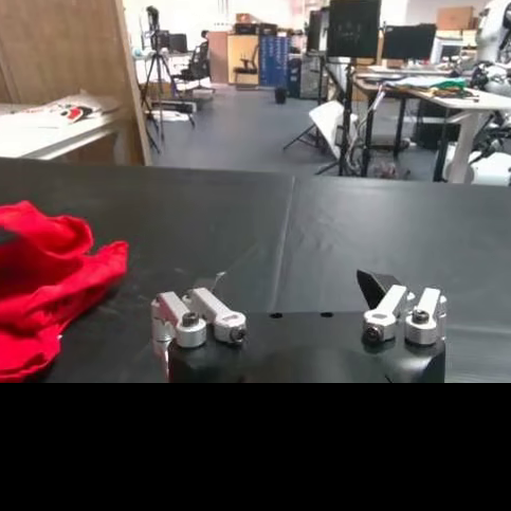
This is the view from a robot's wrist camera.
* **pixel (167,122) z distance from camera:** 4.52 m
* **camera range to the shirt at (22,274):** 0.30 m
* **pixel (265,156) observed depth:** 3.31 m
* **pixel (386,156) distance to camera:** 3.21 m
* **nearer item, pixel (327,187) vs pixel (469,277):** Pixel (469,277)
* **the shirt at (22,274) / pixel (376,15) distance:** 2.08 m
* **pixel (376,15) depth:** 1.88 m
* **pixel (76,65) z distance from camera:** 1.42 m
